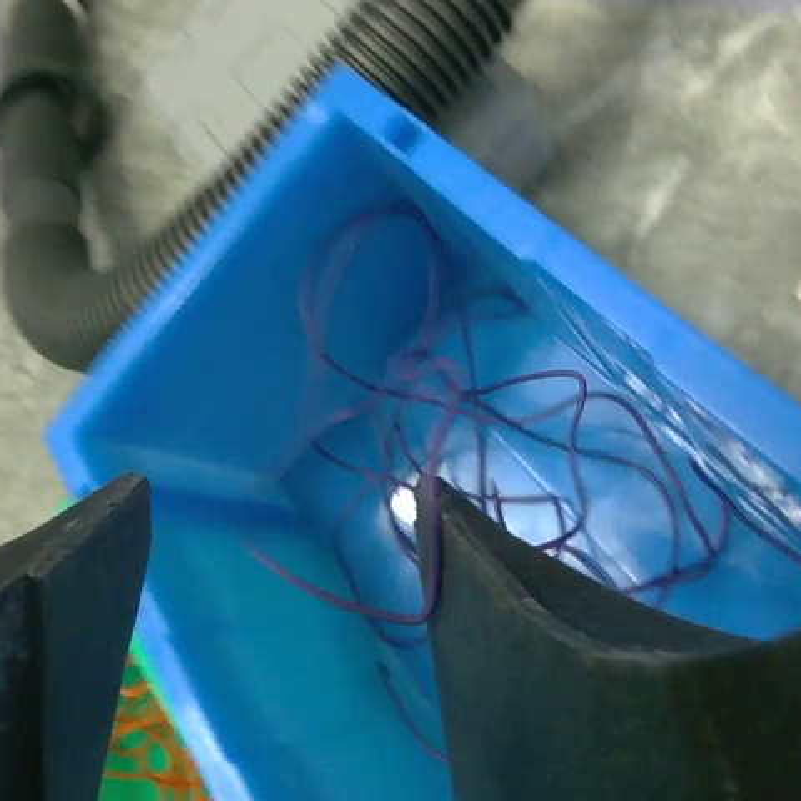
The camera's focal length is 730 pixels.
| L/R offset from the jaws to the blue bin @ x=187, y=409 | 0.04 metres to the left. |
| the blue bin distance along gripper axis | 0.08 metres. |
